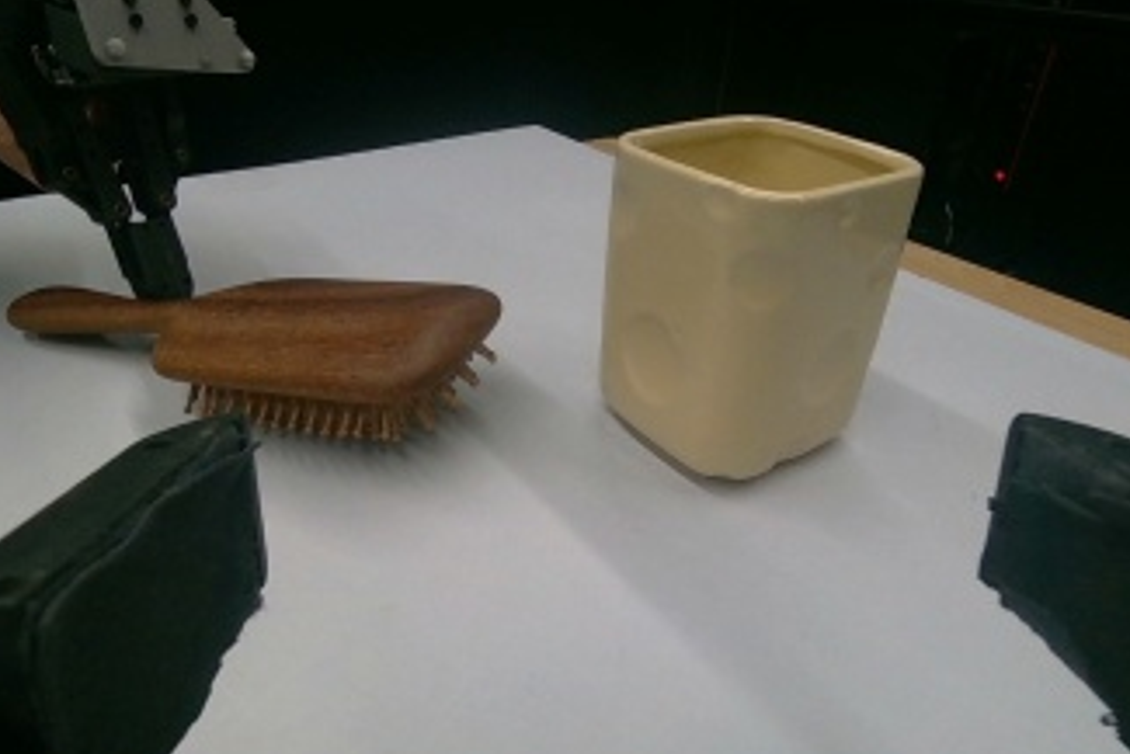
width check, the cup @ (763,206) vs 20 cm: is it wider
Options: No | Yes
No
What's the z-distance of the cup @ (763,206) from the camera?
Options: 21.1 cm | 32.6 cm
21.1 cm
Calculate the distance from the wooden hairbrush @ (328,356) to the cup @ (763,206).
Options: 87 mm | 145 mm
145 mm
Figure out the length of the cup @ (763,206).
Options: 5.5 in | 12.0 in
5.5 in
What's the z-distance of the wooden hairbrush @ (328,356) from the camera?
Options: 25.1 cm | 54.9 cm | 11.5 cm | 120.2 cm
25.1 cm
